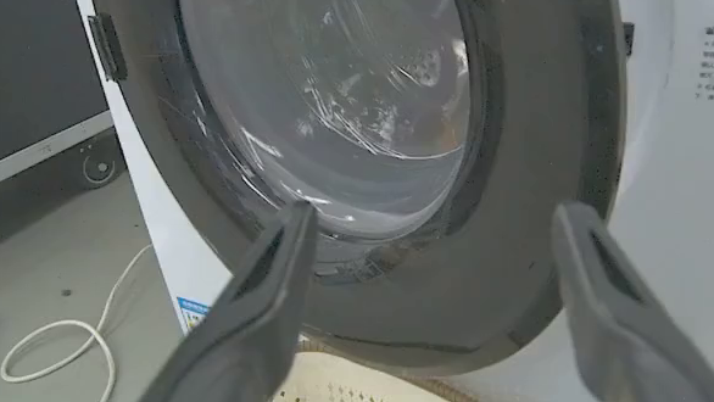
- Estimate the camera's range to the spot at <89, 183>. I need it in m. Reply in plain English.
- Along the camera's viewing axis, the spot at <89, 183> is 1.451 m out.
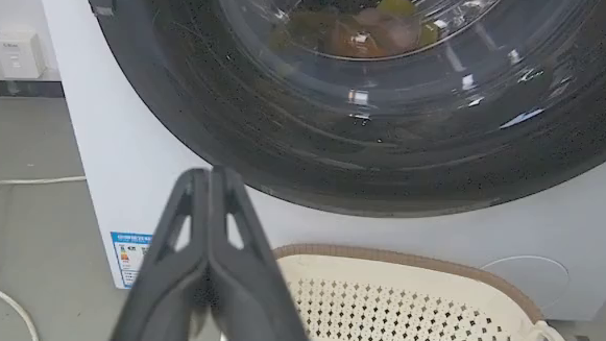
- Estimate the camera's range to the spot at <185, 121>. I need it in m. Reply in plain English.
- Along the camera's viewing axis, the spot at <185, 121> is 0.458 m out.
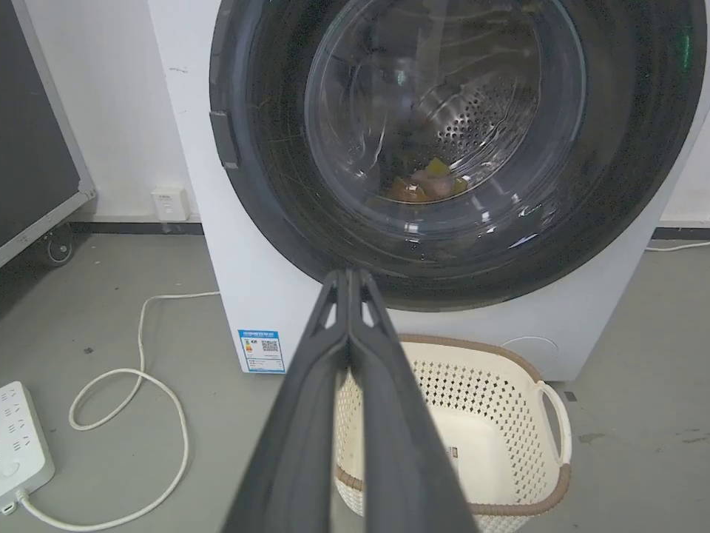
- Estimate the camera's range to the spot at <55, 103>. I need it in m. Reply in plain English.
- Along the camera's viewing axis, the spot at <55, 103> is 0.923 m out.
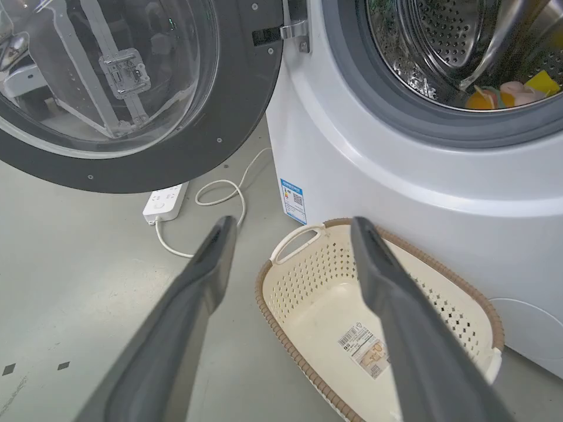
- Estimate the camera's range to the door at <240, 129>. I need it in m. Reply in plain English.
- Along the camera's viewing axis, the door at <240, 129> is 0.456 m out.
